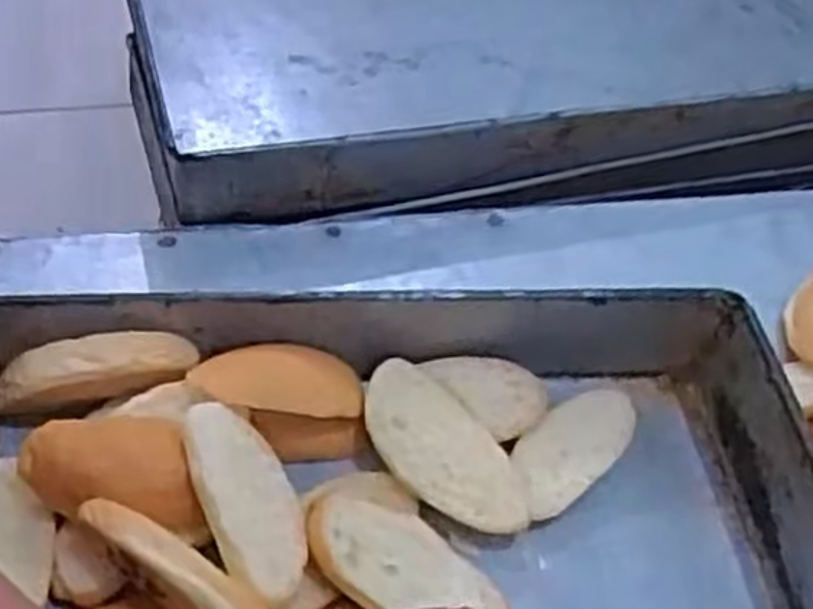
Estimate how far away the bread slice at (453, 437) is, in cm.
45.7
